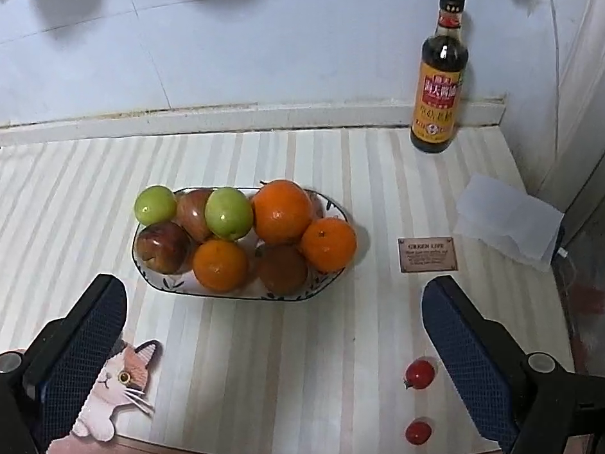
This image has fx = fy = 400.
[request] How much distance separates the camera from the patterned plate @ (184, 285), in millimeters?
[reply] 465 mm
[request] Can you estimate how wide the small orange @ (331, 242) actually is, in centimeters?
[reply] 5.9 cm
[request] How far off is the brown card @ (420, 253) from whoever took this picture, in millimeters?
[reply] 467 mm
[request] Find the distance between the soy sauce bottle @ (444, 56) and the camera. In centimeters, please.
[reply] 45.1 cm
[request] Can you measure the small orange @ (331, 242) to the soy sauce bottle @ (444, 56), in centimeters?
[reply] 26.8 cm
